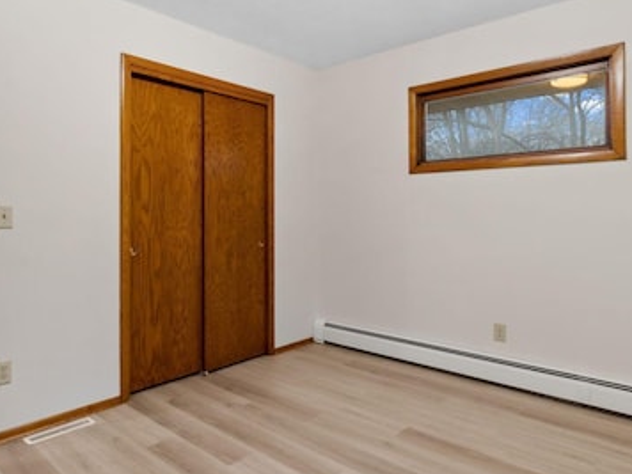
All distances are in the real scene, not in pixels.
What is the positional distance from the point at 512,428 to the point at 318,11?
2.57 meters

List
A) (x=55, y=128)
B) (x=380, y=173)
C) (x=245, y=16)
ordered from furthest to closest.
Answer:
(x=380, y=173) → (x=245, y=16) → (x=55, y=128)

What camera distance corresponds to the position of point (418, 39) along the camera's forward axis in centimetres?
331

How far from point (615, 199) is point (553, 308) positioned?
2.31 feet

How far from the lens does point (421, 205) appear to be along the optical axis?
3.37 m

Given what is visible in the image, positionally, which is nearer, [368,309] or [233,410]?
[233,410]

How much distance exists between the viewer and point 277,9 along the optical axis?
272 centimetres

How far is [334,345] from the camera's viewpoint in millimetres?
3868

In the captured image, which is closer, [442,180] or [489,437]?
[489,437]

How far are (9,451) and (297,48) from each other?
10.1 ft

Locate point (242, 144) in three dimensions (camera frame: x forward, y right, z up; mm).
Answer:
(3348, -566, 695)

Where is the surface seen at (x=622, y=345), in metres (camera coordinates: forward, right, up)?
(2.68, 1.64, -0.58)

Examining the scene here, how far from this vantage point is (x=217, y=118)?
3.15m

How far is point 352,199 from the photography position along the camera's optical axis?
3740 mm

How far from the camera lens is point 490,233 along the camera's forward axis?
3087 millimetres

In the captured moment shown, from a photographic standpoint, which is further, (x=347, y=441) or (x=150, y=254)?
(x=150, y=254)

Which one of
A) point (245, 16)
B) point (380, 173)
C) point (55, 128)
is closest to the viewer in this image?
point (55, 128)

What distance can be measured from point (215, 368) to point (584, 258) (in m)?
2.42

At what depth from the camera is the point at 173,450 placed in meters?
2.12

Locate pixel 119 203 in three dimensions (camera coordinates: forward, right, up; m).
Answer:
(2.55, -1.15, 0.20)

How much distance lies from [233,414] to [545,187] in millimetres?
2258

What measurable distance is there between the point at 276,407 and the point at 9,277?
5.13 ft

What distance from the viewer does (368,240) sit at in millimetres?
3669
